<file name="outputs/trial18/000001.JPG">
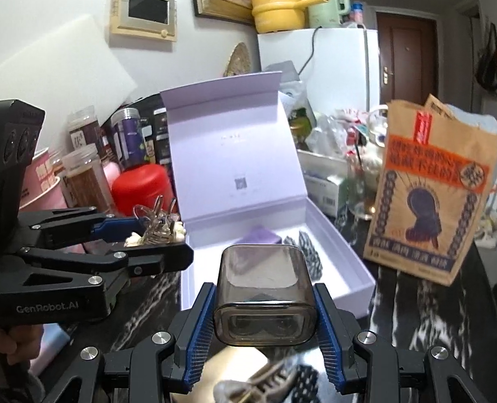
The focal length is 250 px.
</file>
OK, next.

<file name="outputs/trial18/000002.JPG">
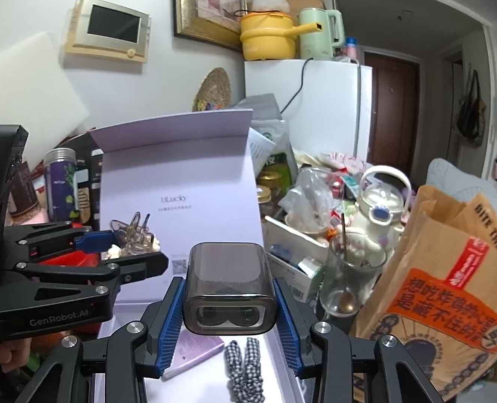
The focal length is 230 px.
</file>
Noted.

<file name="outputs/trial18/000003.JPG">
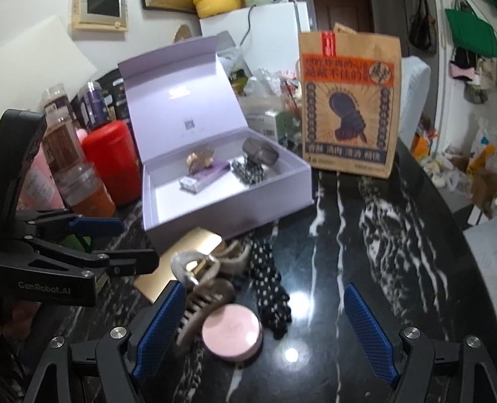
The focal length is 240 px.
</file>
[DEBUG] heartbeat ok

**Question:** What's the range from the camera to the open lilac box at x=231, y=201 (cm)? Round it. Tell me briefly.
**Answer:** Somewhere near 28 centimetres.

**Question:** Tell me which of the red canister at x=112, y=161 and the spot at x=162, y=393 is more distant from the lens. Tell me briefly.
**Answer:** The red canister at x=112, y=161, by depth.

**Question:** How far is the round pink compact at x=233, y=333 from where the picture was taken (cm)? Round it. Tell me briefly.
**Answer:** 17 centimetres.

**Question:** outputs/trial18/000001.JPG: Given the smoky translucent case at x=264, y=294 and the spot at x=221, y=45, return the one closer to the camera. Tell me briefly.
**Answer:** The smoky translucent case at x=264, y=294 is the nearer one.

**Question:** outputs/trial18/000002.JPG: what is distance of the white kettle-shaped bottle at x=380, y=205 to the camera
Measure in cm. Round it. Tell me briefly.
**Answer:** 32 centimetres or so.

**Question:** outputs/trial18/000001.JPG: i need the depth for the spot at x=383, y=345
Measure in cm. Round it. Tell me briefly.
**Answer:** Its depth is about 7 centimetres.

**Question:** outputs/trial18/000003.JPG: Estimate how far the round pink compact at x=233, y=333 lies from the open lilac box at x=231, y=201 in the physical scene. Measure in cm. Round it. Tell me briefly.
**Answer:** Just about 15 centimetres.

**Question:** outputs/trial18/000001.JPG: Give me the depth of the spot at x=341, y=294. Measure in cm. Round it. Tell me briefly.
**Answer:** Approximately 25 centimetres.

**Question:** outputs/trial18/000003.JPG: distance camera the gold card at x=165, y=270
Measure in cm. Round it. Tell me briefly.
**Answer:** It's 22 centimetres away.

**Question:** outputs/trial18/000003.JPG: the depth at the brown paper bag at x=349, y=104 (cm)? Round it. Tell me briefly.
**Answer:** It's about 32 centimetres away.

